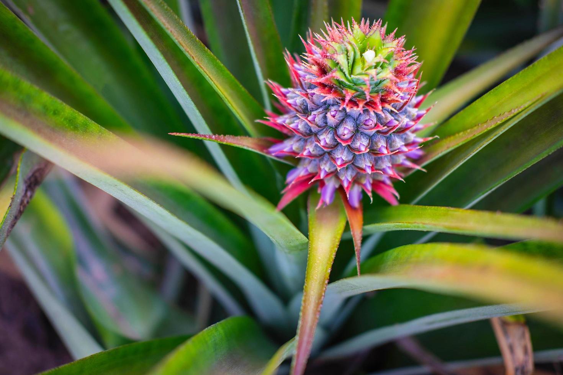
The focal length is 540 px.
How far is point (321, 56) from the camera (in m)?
0.273
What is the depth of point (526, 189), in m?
0.331
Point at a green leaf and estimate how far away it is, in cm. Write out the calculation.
Position in the image: (419, 328)
Endpoints: (319, 357), (534, 310)
Span in pixels = √((534 − 319)² + (357 − 310)²) = 220 px
Actual span ≈ 13.0 cm
Distance = focal length × actual span / span in pixels = 540 × 13.0 / 220 = 31.9 cm
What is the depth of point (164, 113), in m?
0.353
